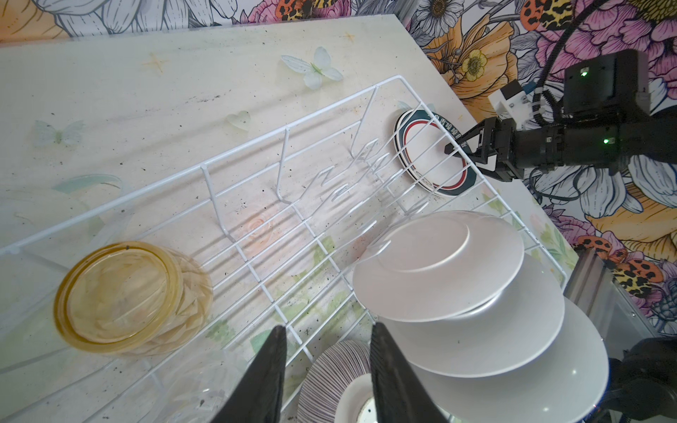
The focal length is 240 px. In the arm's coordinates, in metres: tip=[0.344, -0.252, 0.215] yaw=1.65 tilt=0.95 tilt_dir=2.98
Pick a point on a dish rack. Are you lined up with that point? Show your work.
Dish rack: at (328, 188)
Going straight down, the gripper lands at: (270, 332)
Gap right in the image ~ 0.067 m
Gap up in the image ~ 0.181 m
Image right, in the arm's axes = (cos(yaw), sin(yaw)) = (cos(1.65), sin(1.65)) = (-0.079, 0.997)
Image up, in the arm's axes = (-sin(yaw), cos(yaw)) = (-0.997, -0.079)
Move = gap right * image right + gap up * image up = 0.067 * (-0.079, 0.997) + 0.181 * (-0.997, -0.079) = (-0.186, 0.052) m
New position = tip + move = (0.344, -0.252) + (-0.186, 0.052) = (0.158, -0.200) m
Distance to move = sqrt((-0.186)**2 + 0.052**2) = 0.193 m
Lined up (within 0.02 m)? 0.193 >= 0.02, so no
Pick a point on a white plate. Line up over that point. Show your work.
White plate: at (450, 260)
Going straight down, the gripper lands at: (270, 332)
Gap right in the image ~ 0.145 m
Gap up in the image ~ 0.057 m
Image right, in the arm's axes = (cos(yaw), sin(yaw)) = (cos(1.65), sin(1.65)) = (-0.079, 0.997)
Image up, in the arm's axes = (-sin(yaw), cos(yaw)) = (-0.997, -0.079)
Move = gap right * image right + gap up * image up = 0.145 * (-0.079, 0.997) + 0.057 * (-0.997, -0.079) = (-0.068, 0.140) m
New position = tip + move = (0.344, -0.252) + (-0.068, 0.140) = (0.276, -0.112) m
Distance to move = sqrt((-0.068)**2 + 0.140**2) = 0.156 m
Lined up already (within 0.02 m)? 0.156 >= 0.02, so no
